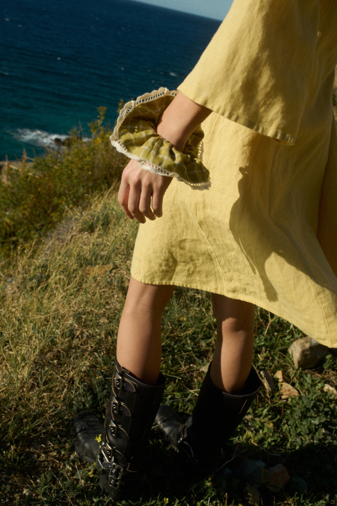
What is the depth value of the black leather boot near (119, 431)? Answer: Around 1.25 metres.
